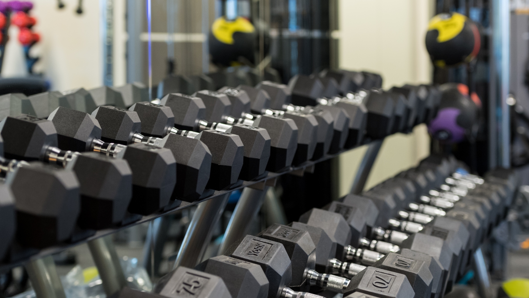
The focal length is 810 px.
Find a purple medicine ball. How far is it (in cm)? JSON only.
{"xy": [446, 126], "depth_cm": 369.8}
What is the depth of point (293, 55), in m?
4.556
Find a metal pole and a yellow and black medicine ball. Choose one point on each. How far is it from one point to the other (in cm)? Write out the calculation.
Metal pole: at (200, 231), depth ≈ 224.4 cm
Yellow and black medicine ball: at (452, 39), depth ≈ 364.8 cm
Gap across the image ≈ 125.6 cm
Depth gap = 364.8 - 224.4 = 140.4 cm
Distance = √(gap across the image² + depth gap²) = √(125.6² + 140.4²) = 188.4 cm
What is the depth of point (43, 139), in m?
1.715
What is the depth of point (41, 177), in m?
1.485
